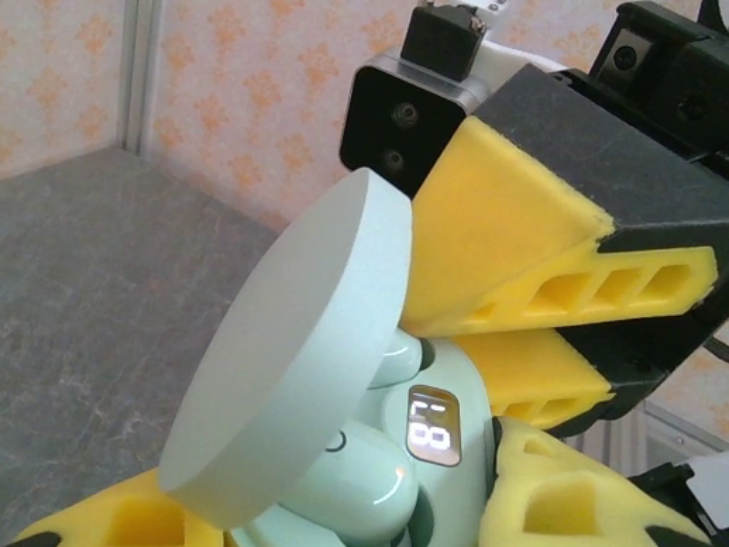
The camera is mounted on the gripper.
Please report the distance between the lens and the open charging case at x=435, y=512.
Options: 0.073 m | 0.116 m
0.073 m

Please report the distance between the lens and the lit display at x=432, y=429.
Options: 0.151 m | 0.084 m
0.084 m

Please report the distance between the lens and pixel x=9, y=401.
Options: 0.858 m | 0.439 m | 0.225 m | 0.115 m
0.439 m

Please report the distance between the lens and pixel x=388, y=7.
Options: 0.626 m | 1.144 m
0.626 m

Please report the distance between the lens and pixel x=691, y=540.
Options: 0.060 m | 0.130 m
0.060 m

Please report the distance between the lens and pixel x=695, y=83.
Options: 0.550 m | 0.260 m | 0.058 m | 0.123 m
0.123 m

